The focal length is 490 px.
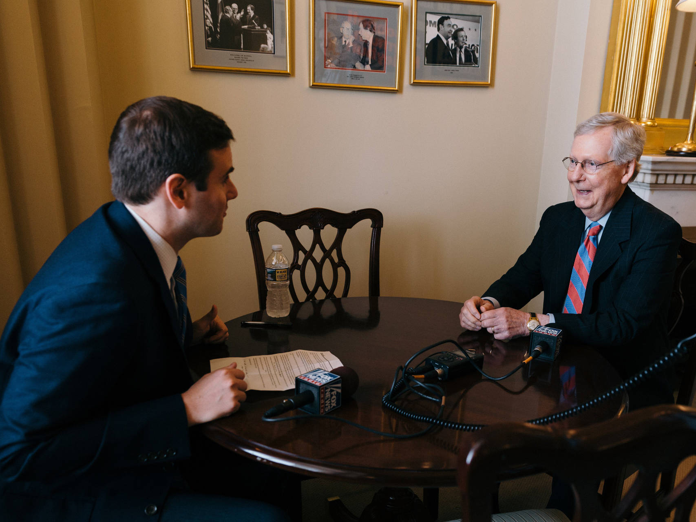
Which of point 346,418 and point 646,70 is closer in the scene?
point 346,418

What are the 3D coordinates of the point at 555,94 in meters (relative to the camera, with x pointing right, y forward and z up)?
(1.13, 2.67, 0.91)

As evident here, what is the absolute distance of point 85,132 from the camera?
6.10ft

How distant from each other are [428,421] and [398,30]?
2.05 meters

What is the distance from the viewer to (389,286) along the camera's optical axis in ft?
8.99

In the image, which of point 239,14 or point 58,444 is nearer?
point 58,444

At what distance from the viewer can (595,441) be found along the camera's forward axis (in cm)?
53

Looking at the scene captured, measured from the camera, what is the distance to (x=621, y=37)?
2.43m

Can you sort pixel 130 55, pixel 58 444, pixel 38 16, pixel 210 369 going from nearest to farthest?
pixel 58 444
pixel 210 369
pixel 38 16
pixel 130 55

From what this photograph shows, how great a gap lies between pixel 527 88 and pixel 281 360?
2.19m

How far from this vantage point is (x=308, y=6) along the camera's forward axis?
2.27 metres

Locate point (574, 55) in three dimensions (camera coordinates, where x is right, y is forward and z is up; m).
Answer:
(1.16, 2.52, 1.06)

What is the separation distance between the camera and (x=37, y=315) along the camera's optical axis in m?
0.87

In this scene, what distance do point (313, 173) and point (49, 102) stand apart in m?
1.16

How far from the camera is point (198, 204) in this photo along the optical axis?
3.52 ft

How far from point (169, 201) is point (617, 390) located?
1.03 metres

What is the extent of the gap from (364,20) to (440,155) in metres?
0.78

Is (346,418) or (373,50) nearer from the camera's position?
(346,418)

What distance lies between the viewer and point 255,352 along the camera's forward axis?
133 cm

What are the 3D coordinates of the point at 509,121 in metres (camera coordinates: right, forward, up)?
(0.89, 2.69, 0.77)

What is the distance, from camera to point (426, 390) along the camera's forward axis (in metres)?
1.12

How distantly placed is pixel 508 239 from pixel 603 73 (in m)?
0.98

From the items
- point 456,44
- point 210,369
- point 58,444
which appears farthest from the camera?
point 456,44
